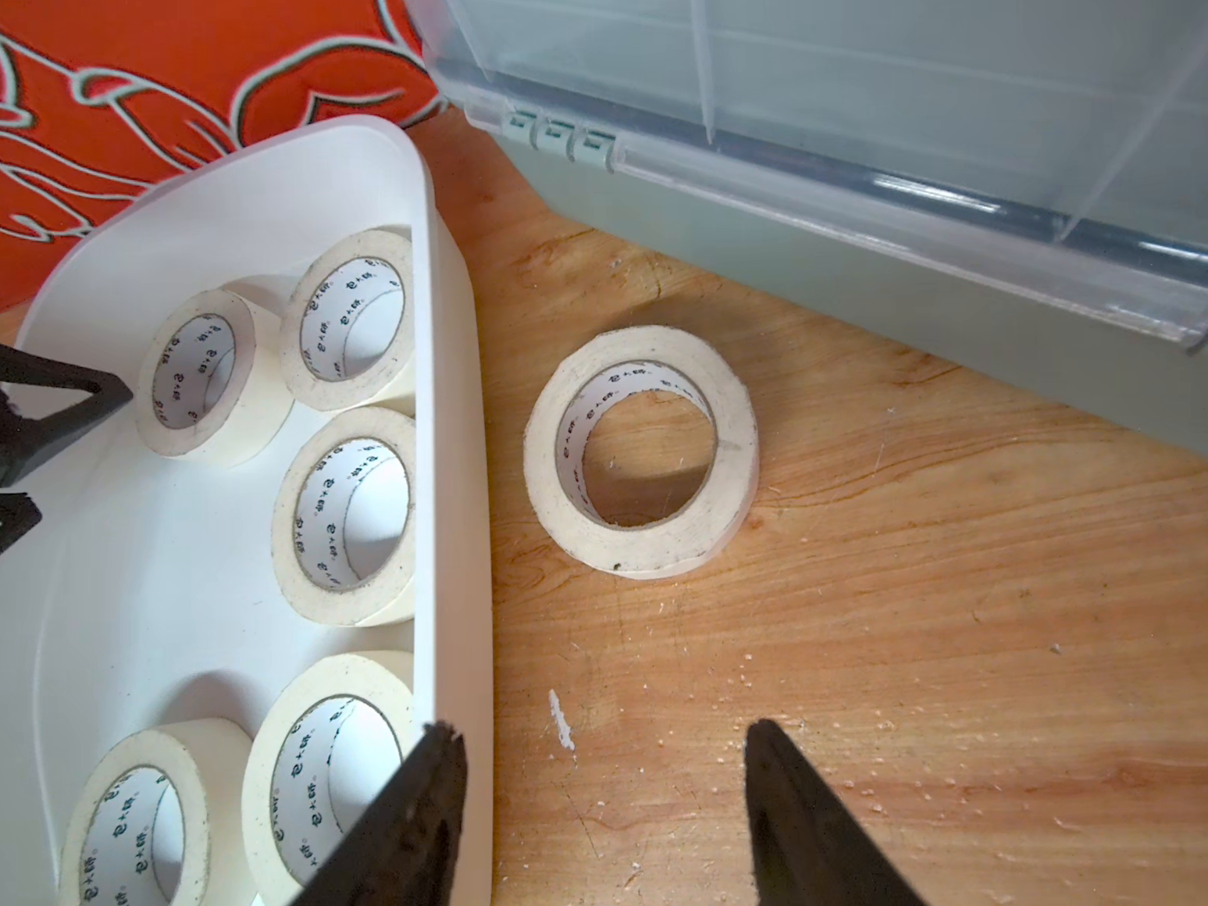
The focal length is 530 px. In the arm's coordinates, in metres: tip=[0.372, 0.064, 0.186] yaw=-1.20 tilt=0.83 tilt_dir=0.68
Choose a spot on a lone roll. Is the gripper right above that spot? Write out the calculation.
Lone roll: at (640, 453)
Going straight down, the gripper lands at: (716, 680)
Offset right in the image ~ -0.035 m
Offset up in the image ~ 0.109 m
Image right, in the arm's axes = (cos(yaw), sin(yaw)) = (cos(-1.20), sin(-1.20)) = (0.362, -0.932)
Image up, in the arm's axes = (-sin(yaw), cos(yaw)) = (0.932, 0.362)
Move = offset right * image right + offset up * image up = -0.035 * (0.362, -0.932) + 0.109 * (0.932, 0.362) = (0.089, 0.072) m
New position = tip + move = (0.372, 0.064) + (0.089, 0.072) = (0.461, 0.136) m
Distance to move = sqrt(0.089**2 + 0.072**2) = 0.114 m
Lined up (within 0.02 m)? 0.114 >= 0.02, so no
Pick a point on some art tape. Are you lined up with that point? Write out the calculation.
Art tape: at (347, 514)
Going straight down, the gripper lands at: (716, 680)
Offset right in the image ~ -0.228 m
Offset up in the image ~ 0.087 m
Image right, in the arm's axes = (cos(yaw), sin(yaw)) = (cos(-1.20), sin(-1.20)) = (0.362, -0.932)
Image up, in the arm's axes = (-sin(yaw), cos(yaw)) = (0.932, 0.362)
Move = offset right * image right + offset up * image up = -0.228 * (0.362, -0.932) + 0.087 * (0.932, 0.362) = (-0.001, 0.244) m
New position = tip + move = (0.372, 0.064) + (-0.001, 0.244) = (0.371, 0.308) m
Distance to move = sqrt((-0.001)**2 + 0.244**2) = 0.244 m
Lined up (within 0.02 m)? 0.244 >= 0.02, so no
